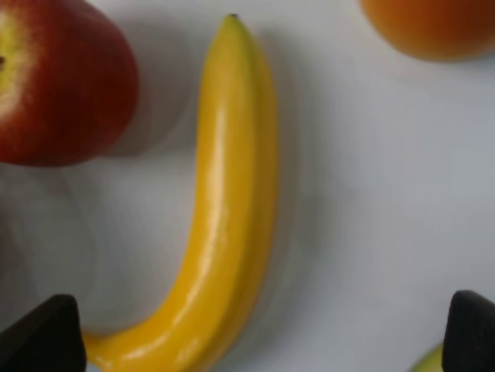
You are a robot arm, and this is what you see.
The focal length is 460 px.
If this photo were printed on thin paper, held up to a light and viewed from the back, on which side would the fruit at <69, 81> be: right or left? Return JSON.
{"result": "right"}
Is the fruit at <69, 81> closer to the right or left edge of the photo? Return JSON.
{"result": "left"}
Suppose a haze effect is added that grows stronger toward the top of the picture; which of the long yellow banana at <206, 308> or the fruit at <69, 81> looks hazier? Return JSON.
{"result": "the fruit"}
